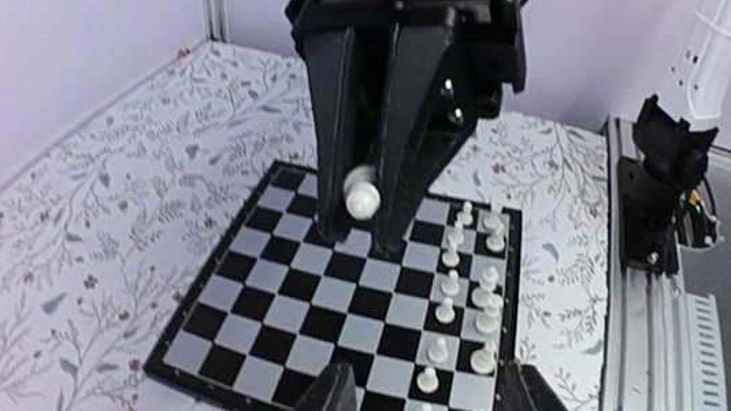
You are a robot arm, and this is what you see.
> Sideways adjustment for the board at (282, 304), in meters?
Left by 0.124 meters
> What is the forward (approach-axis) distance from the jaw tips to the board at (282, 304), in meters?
0.211 meters
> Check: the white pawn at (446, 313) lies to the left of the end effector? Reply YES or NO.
NO
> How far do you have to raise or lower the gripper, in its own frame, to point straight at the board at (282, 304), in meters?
Down by 0.188 meters
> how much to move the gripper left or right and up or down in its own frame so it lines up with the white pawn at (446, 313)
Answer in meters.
Right by 0.014 meters, down by 0.197 meters
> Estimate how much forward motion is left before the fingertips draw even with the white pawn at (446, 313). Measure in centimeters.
21.6 centimeters
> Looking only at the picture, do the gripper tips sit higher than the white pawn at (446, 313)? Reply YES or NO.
NO
